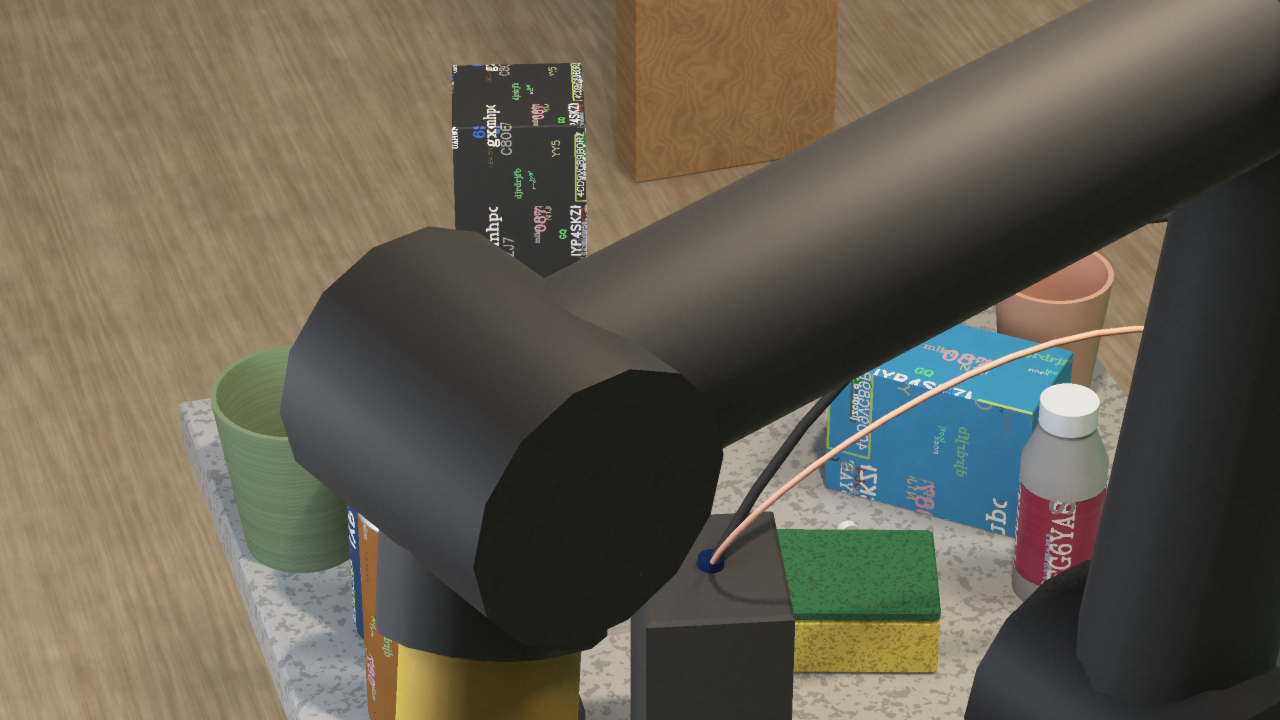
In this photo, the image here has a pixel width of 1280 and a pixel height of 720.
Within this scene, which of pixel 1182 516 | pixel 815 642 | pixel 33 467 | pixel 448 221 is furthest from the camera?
pixel 448 221

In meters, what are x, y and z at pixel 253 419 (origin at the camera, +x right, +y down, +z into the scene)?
(-0.205, 0.032, 1.875)

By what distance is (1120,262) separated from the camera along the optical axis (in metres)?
3.339

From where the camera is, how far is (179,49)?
12.089 feet

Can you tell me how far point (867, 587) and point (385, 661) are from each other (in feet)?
0.822

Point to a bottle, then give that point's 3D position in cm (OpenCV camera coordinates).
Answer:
[1059, 488], at (21.3, 6.5, 179.2)

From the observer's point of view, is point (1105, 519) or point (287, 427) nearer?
point (287, 427)

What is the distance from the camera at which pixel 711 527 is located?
65.31 inches

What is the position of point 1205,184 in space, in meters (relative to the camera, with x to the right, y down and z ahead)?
(0.204, -0.063, 1.276)

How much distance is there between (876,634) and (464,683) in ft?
1.952

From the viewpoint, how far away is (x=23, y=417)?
3.121 metres

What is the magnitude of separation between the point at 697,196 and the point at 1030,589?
1.635 m

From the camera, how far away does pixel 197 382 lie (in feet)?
10.392

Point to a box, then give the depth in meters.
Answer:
(949, 431), 1.870 meters

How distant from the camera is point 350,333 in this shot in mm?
1209

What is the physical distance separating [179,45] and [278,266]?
0.457m

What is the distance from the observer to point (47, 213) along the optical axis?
341.0 cm

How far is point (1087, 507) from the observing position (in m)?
1.801

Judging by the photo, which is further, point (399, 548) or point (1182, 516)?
point (1182, 516)
